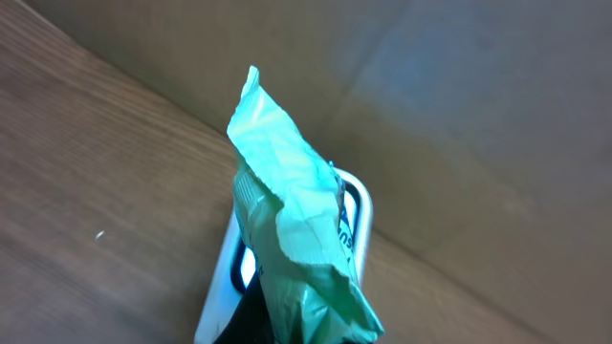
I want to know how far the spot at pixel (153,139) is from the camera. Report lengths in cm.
28.1 cm

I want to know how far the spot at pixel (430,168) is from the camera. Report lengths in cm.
23.7 cm

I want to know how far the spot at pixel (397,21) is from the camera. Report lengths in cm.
17.6 cm

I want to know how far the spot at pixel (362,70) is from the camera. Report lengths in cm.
20.7 cm

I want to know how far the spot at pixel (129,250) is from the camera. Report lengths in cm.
22.5 cm

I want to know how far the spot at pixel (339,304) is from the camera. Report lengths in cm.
6.6 cm

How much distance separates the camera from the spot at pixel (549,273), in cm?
25.6 cm

